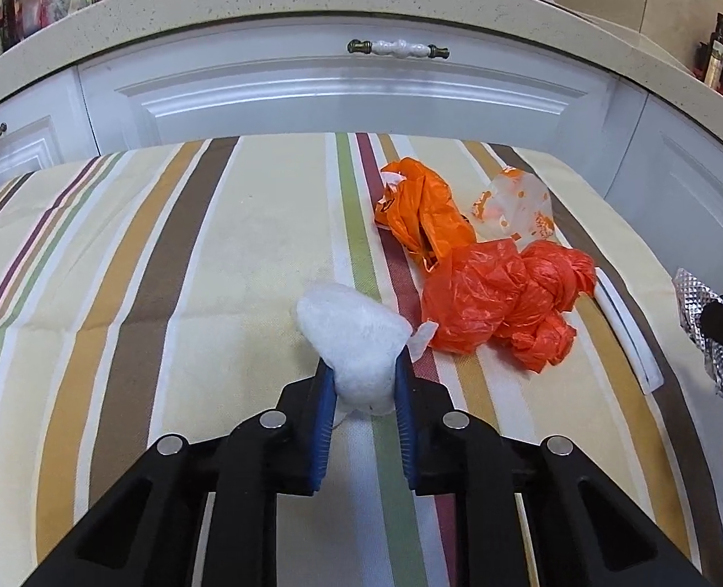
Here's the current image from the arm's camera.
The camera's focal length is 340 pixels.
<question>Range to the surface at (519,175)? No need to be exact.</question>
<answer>It's about 200 millimeters away.</answer>
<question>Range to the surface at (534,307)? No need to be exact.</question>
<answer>It's about 133 millimeters away.</answer>
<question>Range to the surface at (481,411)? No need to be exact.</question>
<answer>It's about 134 millimeters away.</answer>
